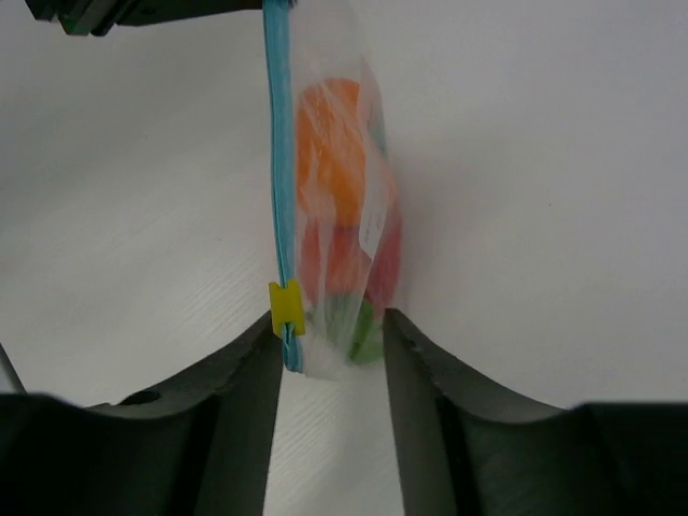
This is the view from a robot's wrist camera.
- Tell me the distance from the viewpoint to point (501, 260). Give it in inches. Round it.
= 12
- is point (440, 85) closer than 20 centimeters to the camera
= nope
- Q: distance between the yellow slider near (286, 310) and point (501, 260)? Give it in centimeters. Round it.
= 21
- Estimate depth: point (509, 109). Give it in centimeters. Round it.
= 34
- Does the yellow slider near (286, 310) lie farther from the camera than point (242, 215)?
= nope
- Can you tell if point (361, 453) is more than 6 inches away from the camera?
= yep
